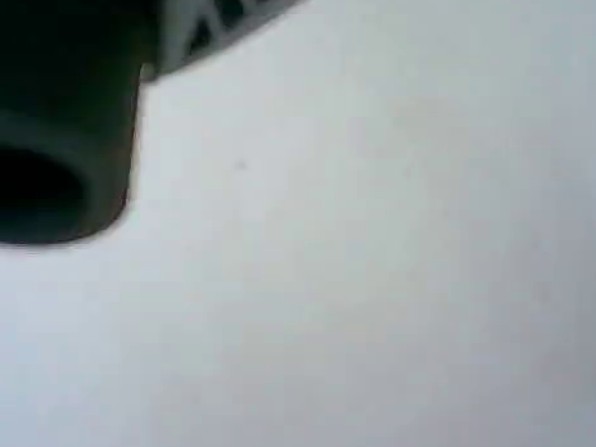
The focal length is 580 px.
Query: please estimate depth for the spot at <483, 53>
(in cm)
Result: 19.9 cm
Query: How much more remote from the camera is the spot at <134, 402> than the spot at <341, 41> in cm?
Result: 4.2 cm
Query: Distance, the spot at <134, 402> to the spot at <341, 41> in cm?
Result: 16.7 cm
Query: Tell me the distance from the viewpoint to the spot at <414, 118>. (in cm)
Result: 20.6 cm
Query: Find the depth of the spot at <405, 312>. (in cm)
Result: 22.2 cm
